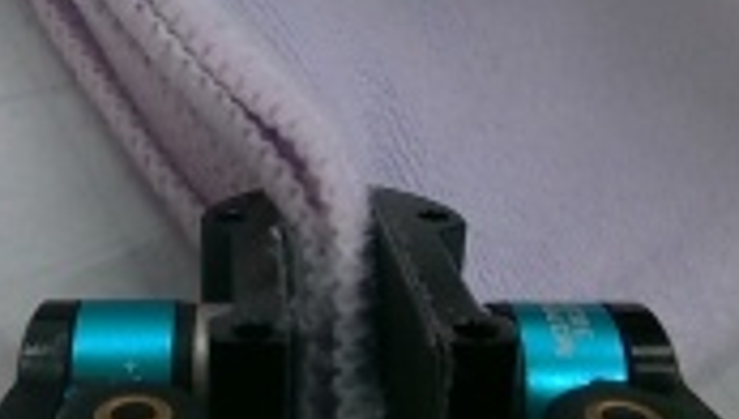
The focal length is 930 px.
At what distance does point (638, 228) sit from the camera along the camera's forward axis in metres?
0.15

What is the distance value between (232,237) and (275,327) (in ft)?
0.05

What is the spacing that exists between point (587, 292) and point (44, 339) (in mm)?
84

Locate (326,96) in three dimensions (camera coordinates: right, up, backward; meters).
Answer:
(-0.006, 0.015, -0.126)

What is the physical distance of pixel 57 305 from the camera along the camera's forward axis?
76mm

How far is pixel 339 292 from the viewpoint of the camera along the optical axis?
3.68 inches

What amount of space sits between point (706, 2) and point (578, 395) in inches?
5.92

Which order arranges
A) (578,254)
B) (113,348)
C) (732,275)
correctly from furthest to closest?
(732,275) > (578,254) > (113,348)

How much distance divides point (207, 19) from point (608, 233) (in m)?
0.08

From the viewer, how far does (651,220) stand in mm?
156

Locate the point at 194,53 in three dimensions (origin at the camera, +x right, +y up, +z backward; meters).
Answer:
(-0.019, 0.016, -0.096)

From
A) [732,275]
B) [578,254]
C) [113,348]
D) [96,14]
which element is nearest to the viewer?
[113,348]

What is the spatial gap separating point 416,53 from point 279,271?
7.2cm

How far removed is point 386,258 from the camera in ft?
0.29

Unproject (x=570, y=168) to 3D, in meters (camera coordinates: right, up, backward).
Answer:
(0.030, 0.006, -0.151)

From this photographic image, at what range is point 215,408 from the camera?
7.1 cm

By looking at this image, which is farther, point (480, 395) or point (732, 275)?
point (732, 275)

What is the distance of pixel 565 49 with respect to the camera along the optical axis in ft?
0.56

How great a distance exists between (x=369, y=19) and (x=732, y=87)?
0.274 feet

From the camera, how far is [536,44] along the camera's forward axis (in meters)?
0.17

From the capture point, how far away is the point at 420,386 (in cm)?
7.9

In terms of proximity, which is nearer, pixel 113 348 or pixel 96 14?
pixel 113 348
